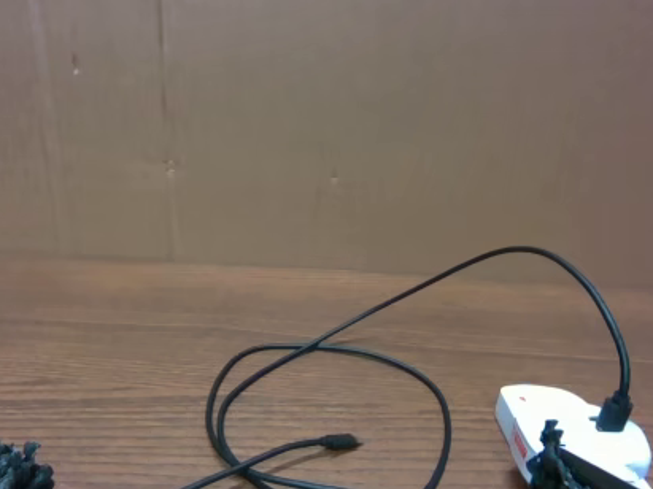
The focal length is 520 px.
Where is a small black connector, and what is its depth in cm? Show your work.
Pixel: (615, 410)
Opposite edges: (605, 431), (624, 394)
Span in pixels = √((624 − 605)² + (431 − 394)²) = 42 px
Real span ≈ 2.4 cm
Depth = focal length × real span / span in pixels = 520 × 2.4 / 42 = 29.7 cm
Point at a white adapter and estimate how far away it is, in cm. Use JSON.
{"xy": [531, 404], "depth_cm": 35.9}
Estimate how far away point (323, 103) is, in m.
0.564
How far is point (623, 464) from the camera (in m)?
0.284
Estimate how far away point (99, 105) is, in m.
0.584
